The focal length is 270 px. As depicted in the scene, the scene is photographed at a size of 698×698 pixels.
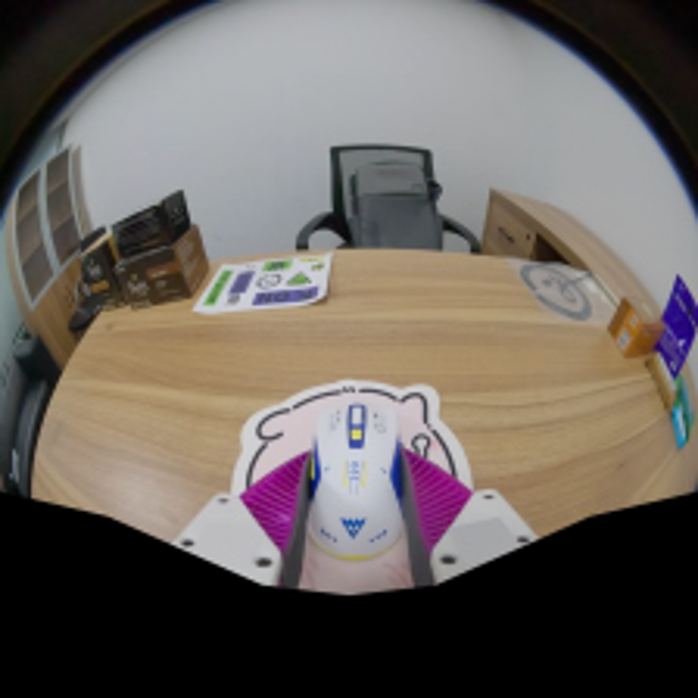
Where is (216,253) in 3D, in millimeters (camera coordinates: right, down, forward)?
(-864, -614, 1549)

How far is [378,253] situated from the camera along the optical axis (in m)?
0.45

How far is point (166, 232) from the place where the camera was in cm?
30.3

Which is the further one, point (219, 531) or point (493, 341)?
point (493, 341)

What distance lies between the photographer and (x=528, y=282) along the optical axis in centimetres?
38.0

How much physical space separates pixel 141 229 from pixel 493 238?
1.23 metres

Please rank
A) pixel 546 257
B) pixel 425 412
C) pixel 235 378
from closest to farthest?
pixel 425 412
pixel 235 378
pixel 546 257

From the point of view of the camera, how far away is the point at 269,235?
148.2cm

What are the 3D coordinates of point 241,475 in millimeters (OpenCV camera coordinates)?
(-88, 103, 192)

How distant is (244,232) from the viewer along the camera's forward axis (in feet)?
4.78

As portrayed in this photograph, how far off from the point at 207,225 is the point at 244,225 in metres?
0.26

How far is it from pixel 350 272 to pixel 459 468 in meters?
0.31

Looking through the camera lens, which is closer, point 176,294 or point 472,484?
point 472,484

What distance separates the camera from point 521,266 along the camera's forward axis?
415mm

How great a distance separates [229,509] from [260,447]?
0.13 m

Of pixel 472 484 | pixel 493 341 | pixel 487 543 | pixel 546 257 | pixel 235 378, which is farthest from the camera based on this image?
pixel 546 257

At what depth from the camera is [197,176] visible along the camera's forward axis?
1.16 metres

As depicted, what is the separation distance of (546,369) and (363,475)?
0.25 metres

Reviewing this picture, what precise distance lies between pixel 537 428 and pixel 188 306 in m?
0.48

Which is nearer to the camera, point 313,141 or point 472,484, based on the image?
point 472,484

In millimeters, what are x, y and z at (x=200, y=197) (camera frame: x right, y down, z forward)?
(-889, -901, 1264)

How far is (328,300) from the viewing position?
0.35 m

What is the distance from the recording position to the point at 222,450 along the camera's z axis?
21.0 centimetres
